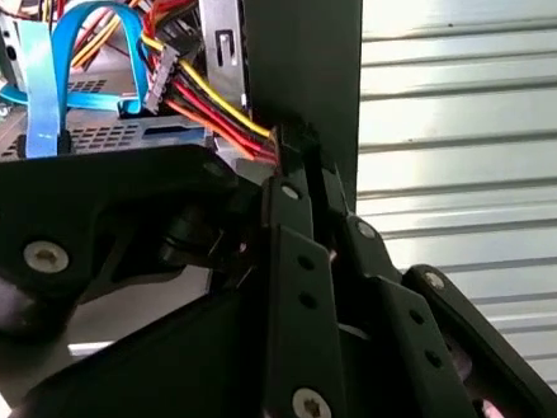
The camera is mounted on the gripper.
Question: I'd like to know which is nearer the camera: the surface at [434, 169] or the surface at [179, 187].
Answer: the surface at [179, 187]

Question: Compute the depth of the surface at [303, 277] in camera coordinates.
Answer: 9.1 centimeters

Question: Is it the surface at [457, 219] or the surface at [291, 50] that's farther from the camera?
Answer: the surface at [457, 219]

